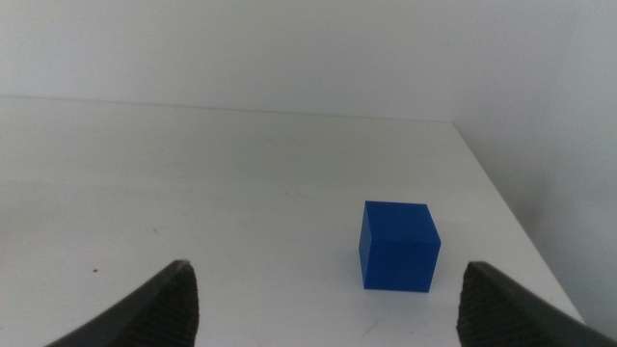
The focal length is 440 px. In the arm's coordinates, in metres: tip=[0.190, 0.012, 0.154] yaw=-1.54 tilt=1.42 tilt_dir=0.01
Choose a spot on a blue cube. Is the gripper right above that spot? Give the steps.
Blue cube: pixel (395, 245)
Where the gripper would land: below the picture
Offset right in the picture ≈ 0.065 m
Offset up in the picture ≈ 0.164 m
Picture right, in the arm's axes = (cos(yaw), sin(yaw)) = (cos(-1.54), sin(-1.54)) = (0.031, -1.000)
Picture up, in the arm's axes = (-sin(yaw), cos(yaw)) = (1.000, 0.031)
Move = offset right × picture right + offset up × picture up = 0.065 × (0.031, -1.000) + 0.164 × (1.000, 0.031) = (0.166, -0.060) m
Goal = tip + move = (0.190, 0.012) + (0.166, -0.060) = (0.356, -0.048) m
Distance to move = √(0.166² + (-0.060)²) = 0.177 m
Lined up (within 0.02 m)? 0.177 ≥ 0.02, so no
